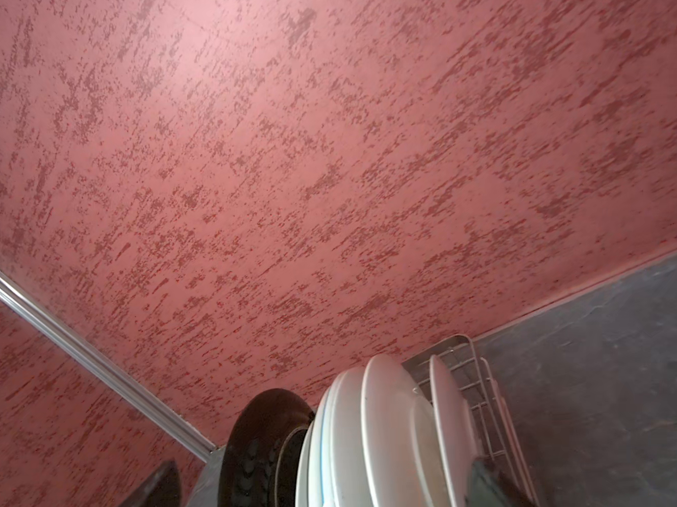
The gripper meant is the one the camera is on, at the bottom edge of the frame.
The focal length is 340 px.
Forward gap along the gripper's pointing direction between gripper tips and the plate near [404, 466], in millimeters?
Roughly 105mm.
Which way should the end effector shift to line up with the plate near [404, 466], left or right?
Right.
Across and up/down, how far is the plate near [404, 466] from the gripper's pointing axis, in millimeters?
Right 65mm / down 136mm.
